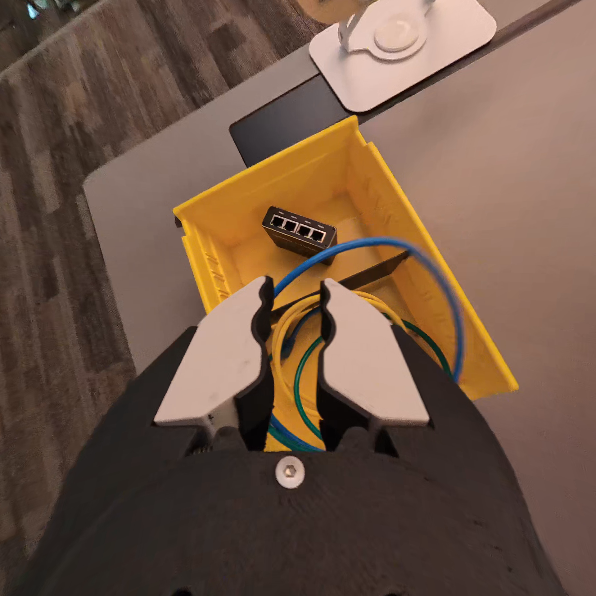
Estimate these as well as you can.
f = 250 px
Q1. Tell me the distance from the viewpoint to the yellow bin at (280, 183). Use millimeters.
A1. 287

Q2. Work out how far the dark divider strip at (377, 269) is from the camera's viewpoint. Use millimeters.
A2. 262

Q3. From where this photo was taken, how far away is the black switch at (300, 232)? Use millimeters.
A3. 282

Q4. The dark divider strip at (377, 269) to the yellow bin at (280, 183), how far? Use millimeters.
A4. 146

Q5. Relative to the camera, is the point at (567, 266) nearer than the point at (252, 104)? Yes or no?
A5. Yes.

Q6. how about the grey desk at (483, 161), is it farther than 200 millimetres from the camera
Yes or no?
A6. Yes.

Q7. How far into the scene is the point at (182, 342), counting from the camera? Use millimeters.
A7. 87

